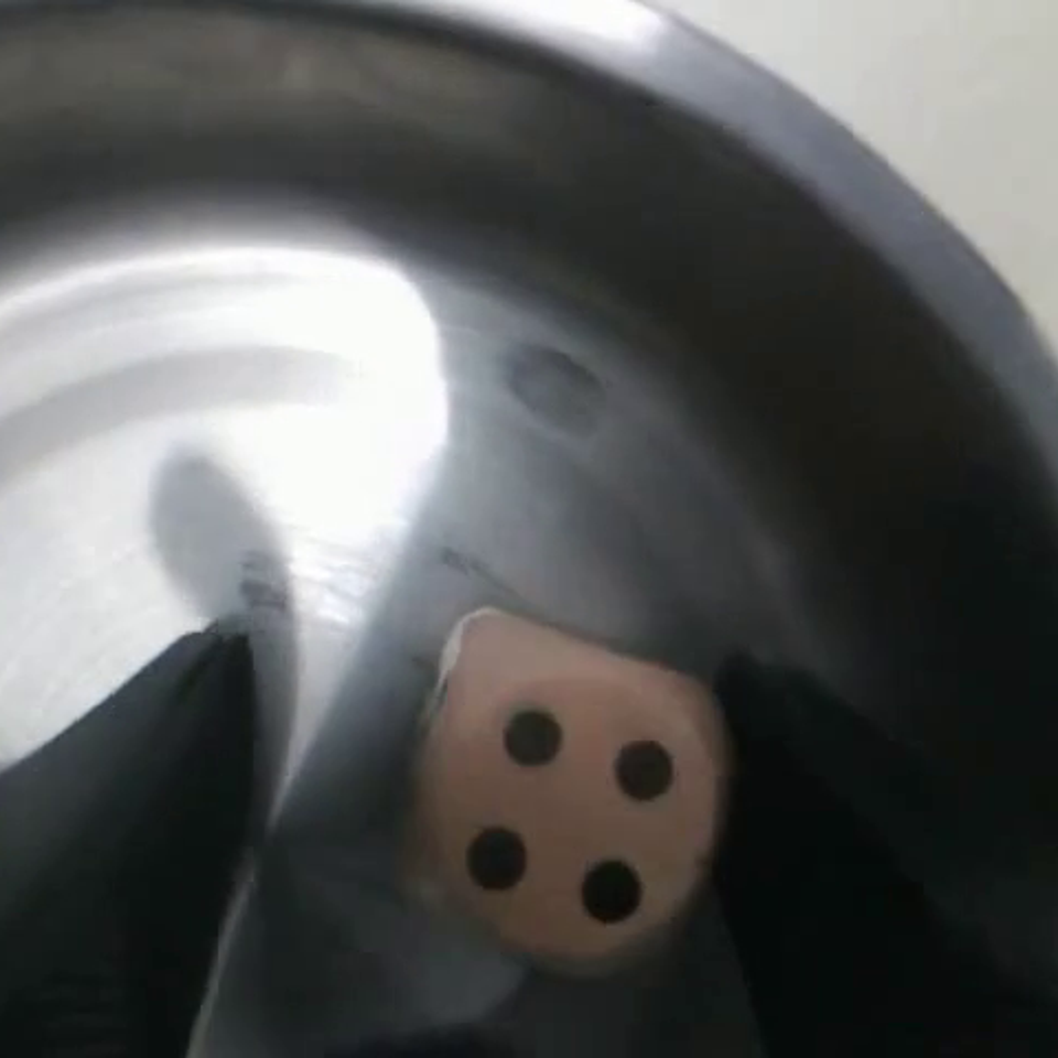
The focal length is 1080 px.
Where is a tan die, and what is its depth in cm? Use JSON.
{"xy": [576, 761], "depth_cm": 9.5}
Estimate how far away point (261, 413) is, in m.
0.129
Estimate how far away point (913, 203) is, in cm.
9.4
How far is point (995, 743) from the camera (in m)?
0.110
